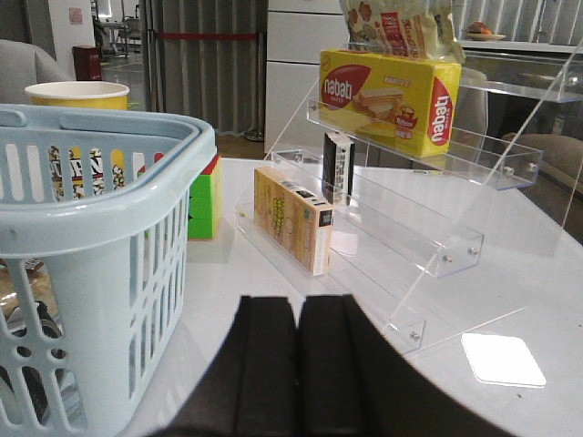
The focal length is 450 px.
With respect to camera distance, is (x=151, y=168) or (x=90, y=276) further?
(x=151, y=168)

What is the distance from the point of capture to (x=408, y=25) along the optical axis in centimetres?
48.5

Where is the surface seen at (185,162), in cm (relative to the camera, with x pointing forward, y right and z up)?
(28.1, -6.5, 2.8)

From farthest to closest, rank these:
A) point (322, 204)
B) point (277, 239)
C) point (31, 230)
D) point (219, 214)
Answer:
point (219, 214)
point (277, 239)
point (322, 204)
point (31, 230)

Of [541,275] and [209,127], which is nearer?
[209,127]

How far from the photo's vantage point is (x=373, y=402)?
0.07 m

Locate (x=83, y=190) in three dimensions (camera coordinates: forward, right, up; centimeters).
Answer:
(41.7, -19.0, 1.6)

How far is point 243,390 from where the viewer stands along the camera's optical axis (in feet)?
0.26

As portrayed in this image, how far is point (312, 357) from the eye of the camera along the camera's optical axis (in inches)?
3.51

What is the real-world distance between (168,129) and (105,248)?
19.0cm

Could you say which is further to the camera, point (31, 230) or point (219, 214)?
point (219, 214)

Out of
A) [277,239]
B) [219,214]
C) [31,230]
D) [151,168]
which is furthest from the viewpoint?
[219,214]

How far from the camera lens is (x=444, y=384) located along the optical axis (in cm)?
36.9

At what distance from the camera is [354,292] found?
48.5cm

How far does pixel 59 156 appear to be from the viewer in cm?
40.5

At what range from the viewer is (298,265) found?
523 mm

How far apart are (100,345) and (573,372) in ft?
1.24

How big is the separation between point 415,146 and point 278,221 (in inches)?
7.43

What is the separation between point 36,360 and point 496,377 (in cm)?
34.3

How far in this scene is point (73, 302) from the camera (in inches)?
9.15

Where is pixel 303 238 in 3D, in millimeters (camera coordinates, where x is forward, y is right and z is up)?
(501, 17, -35)

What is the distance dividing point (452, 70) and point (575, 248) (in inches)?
13.43

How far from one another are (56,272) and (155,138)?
0.650ft
